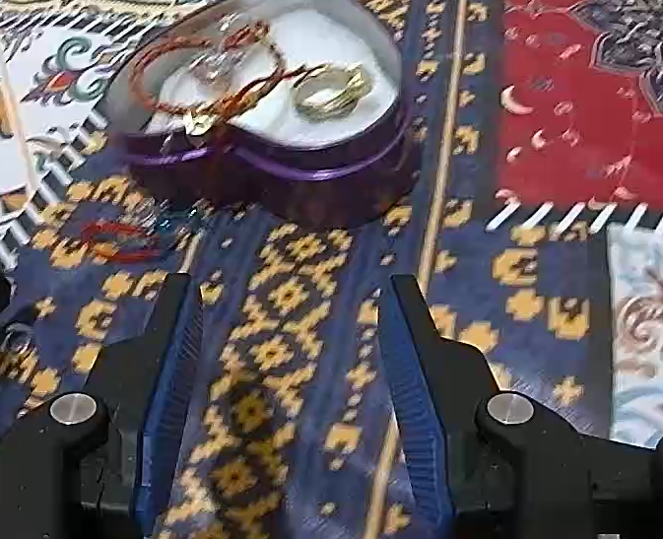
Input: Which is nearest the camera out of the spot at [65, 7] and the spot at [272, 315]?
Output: The spot at [272, 315]
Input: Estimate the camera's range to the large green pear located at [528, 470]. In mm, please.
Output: I don't see the large green pear anywhere in the frame.
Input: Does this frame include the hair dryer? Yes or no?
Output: No
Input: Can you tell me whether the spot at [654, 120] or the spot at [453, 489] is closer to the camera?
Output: The spot at [453, 489]
